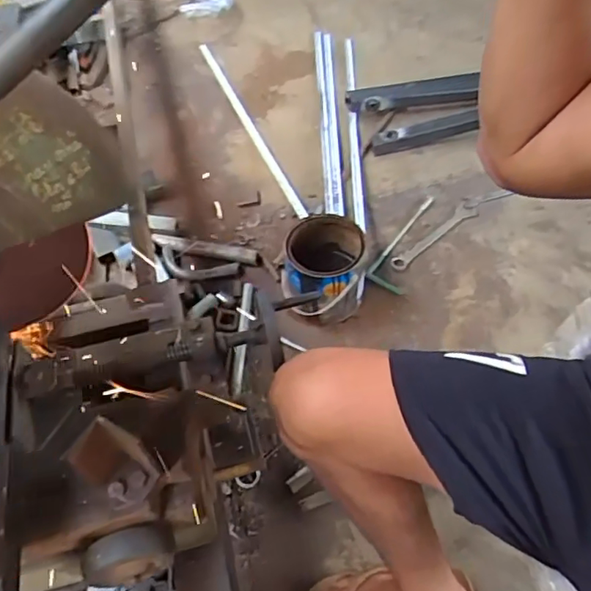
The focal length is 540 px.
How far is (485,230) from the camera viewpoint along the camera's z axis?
1257 mm

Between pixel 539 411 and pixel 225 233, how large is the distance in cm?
91.4

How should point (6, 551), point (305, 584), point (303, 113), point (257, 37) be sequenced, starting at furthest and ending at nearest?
point (257, 37) > point (303, 113) > point (305, 584) > point (6, 551)

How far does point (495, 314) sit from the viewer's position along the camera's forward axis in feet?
3.621

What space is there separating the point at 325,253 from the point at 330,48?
0.897 m

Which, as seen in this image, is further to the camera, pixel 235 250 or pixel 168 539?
pixel 235 250

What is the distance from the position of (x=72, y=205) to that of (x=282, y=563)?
2.138 feet

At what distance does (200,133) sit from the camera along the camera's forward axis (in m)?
1.509

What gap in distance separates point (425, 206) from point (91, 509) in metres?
1.020

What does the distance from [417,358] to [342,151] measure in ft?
3.238

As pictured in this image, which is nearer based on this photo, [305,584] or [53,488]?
[53,488]

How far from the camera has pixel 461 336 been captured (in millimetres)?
1100

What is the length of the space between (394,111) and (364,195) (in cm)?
32.4

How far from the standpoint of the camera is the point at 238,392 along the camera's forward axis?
40.87 inches

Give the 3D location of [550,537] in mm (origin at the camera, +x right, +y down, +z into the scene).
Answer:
(224, 213, 479)

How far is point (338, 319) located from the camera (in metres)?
1.124

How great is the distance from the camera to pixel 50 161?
0.459 m

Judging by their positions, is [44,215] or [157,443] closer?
[44,215]

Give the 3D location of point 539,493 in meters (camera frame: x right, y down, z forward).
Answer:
(0.221, 0.179, 0.494)

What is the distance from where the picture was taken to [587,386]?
0.515 metres

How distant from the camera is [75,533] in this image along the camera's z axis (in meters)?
0.550

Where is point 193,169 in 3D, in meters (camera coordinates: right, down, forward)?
(-0.266, -0.329, 1.426)

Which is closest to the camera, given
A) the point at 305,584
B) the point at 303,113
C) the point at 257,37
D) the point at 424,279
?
the point at 305,584
